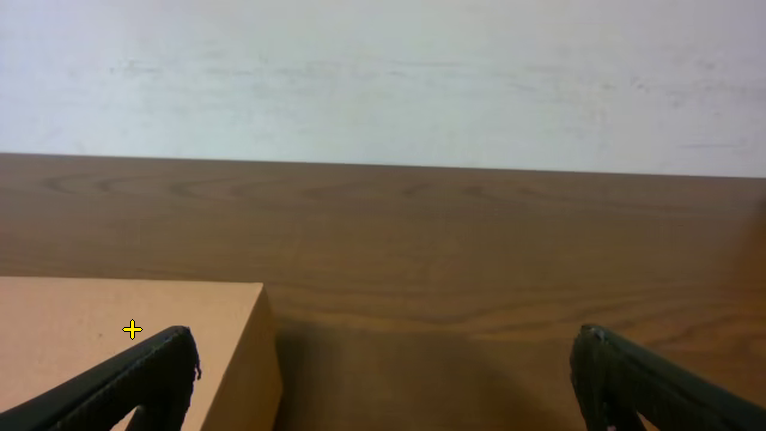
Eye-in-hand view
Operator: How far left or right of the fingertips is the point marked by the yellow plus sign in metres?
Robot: 0.129 m left
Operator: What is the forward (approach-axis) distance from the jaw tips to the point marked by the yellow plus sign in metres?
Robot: ~0.084 m
